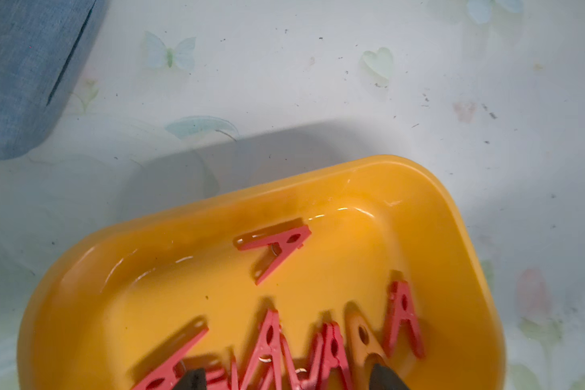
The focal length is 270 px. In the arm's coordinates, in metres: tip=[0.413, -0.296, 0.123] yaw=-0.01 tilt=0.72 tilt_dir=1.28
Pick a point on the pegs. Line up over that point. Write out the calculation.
Pegs: pixel (270, 335)
Spot straight below the gripper: (255, 324)
Offset right in the image ≈ 0.011 m
Offset up in the image ≈ -0.007 m
Image right, in the arm's axes = (cos(yaw), sin(yaw)) = (cos(-0.01), sin(-0.01)) = (1.000, -0.010)
Image up, in the arm's axes = (-sin(yaw), cos(yaw)) = (0.010, 1.000)
Move = offset right * image right + offset up * image up = 0.011 * (1.000, -0.010) + (-0.007) * (0.010, 1.000) = (0.011, -0.007) m
Goal = tip + move = (0.413, -0.296) + (0.011, -0.007) = (0.424, -0.303) m
Length of the move = sqrt(0.011^2 + (-0.007)^2) = 0.013 m
Already lined up (within 0.02 m)? 0.013 < 0.02, so yes
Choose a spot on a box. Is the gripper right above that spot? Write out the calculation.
Box: pixel (452, 218)
Spot straight below the gripper: (255, 324)
Offset right in the image ≈ 0.114 m
Offset up in the image ≈ 0.063 m
Image right, in the arm's axes = (cos(yaw), sin(yaw)) = (cos(-0.01), sin(-0.01)) = (1.000, -0.010)
Image up, in the arm's axes = (-sin(yaw), cos(yaw)) = (0.010, 1.000)
Move = offset right * image right + offset up * image up = 0.114 * (1.000, -0.010) + 0.063 * (0.010, 1.000) = (0.115, 0.062) m
Goal = tip + move = (0.413, -0.296) + (0.115, 0.062) = (0.528, -0.234) m
Length of the move = sqrt(0.115^2 + 0.062^2) = 0.131 m
Lined up (within 0.02 m)? 0.131 >= 0.02, so no
